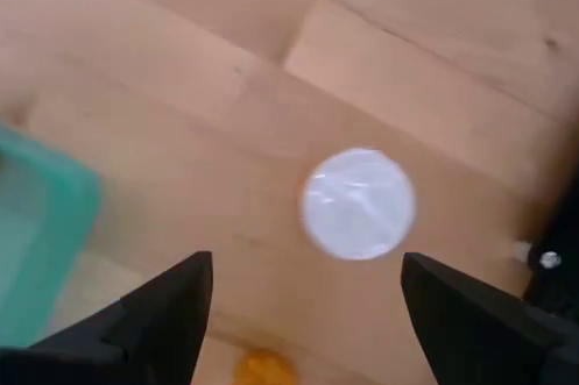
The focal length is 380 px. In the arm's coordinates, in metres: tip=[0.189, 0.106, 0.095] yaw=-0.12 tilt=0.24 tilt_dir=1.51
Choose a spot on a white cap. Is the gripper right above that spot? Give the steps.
White cap: at (360, 195)
Going straight down, the gripper lands at: (298, 208)
Error right in the image ≈ 0.023 m
Error up in the image ≈ 0.015 m
Image right, in the arm's axes = (cos(yaw), sin(yaw)) = (cos(-0.12), sin(-0.12)) = (0.993, -0.120)
Image up, in the arm's axes = (-sin(yaw), cos(yaw)) = (0.120, 0.993)
Move = error right · image right + error up · image up = 0.023 · (0.993, -0.120) + 0.015 · (0.120, 0.993) = (0.025, 0.012) m
Goal = tip + move = (0.189, 0.106) + (0.025, 0.012) = (0.214, 0.118) m
Distance to move = √(0.025² + 0.012²) = 0.028 m
Lined up (within 0.02 m)? 0.028 ≥ 0.02, so no
